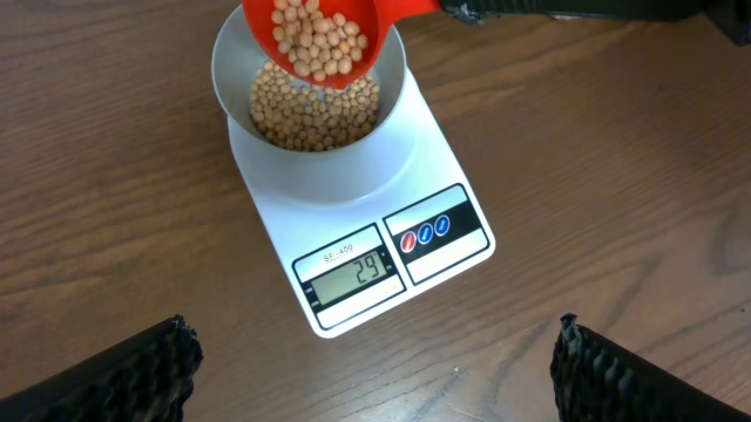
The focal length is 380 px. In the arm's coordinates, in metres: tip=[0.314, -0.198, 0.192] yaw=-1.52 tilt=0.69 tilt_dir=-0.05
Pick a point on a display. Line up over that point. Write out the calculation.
Display: pixel (360, 271)
Spot straight below the gripper: (353, 316)
Gap right in the picture ~ 0.005 m
Gap up in the picture ~ 0.032 m
Picture right, in the arm's axes = (cos(yaw), sin(yaw)) = (cos(-1.52), sin(-1.52)) = (0.051, -0.999)
Picture up, in the arm's axes = (-sin(yaw), cos(yaw)) = (0.999, 0.051)
Move = gap right * picture right + gap up * picture up = 0.005 * (0.051, -0.999) + 0.032 * (0.999, 0.051) = (0.032, -0.003) m
Target = tip + move = (0.314, -0.198) + (0.032, -0.003) = (0.346, -0.201) m
Distance to move = sqrt(0.032**2 + (-0.003)**2) = 0.032 m
Lined up to begin with (within 0.02 m)? 0.032 >= 0.02, so no
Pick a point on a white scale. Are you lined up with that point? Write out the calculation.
White scale: pixel (371, 247)
Spot straight below the gripper: (353, 316)
Gap right in the picture ~ 0.012 m
Gap up in the picture ~ 0.049 m
Picture right, in the arm's axes = (cos(yaw), sin(yaw)) = (cos(-1.52), sin(-1.52)) = (0.051, -0.999)
Picture up, in the arm's axes = (-sin(yaw), cos(yaw)) = (0.999, 0.051)
Move = gap right * picture right + gap up * picture up = 0.012 * (0.051, -0.999) + 0.049 * (0.999, 0.051) = (0.050, -0.009) m
Target = tip + move = (0.314, -0.198) + (0.050, -0.009) = (0.364, -0.207) m
Distance to move = sqrt(0.050**2 + (-0.009)**2) = 0.051 m
Lined up (within 0.02 m)? 0.051 >= 0.02, so no
